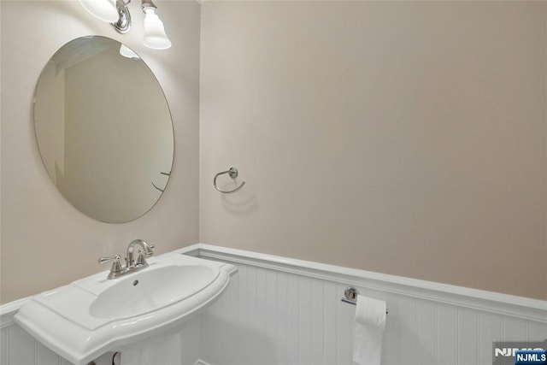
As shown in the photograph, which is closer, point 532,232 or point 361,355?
point 532,232

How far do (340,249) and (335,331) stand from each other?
15.2 inches

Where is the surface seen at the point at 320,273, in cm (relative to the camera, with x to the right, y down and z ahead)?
(22, 43, 115)

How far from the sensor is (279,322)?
1250 millimetres

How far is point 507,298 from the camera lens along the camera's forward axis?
871 millimetres

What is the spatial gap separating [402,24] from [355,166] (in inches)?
24.0

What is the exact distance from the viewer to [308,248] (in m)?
1.19

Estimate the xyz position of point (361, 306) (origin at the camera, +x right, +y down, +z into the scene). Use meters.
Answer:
(0.36, 0.52, 1.01)

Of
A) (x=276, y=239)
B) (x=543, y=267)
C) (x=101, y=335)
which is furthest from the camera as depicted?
(x=276, y=239)

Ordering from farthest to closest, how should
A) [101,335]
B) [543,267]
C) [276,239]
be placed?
[276,239] → [543,267] → [101,335]

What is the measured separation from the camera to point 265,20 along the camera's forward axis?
1.27 meters

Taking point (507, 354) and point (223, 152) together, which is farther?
point (223, 152)

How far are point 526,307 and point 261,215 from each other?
1.08m

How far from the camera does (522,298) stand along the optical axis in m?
0.86

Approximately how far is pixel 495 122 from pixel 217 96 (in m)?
1.29

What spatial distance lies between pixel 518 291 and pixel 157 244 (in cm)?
153

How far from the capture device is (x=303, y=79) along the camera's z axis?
1189mm

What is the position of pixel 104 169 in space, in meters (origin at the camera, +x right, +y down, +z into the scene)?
(-0.73, -0.06, 1.05)

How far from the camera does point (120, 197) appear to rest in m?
1.09

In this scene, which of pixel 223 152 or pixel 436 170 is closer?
pixel 436 170

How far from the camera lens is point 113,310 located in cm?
91

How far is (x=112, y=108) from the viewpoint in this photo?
3.53 feet

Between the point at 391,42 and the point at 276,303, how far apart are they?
4.37ft
